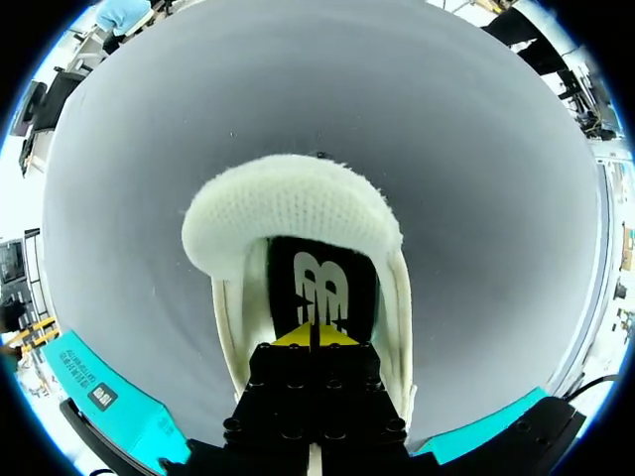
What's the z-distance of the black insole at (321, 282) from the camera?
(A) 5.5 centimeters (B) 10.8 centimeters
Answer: B
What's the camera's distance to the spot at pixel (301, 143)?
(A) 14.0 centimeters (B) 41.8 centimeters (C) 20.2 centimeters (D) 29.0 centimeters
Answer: A
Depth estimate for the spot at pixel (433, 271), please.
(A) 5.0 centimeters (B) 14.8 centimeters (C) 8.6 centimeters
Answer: B
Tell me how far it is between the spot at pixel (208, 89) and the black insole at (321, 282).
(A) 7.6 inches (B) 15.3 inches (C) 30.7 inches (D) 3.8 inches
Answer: A
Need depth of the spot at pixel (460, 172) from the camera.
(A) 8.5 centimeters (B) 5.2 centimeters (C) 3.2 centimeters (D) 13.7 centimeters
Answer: D
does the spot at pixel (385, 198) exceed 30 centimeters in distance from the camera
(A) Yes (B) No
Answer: B
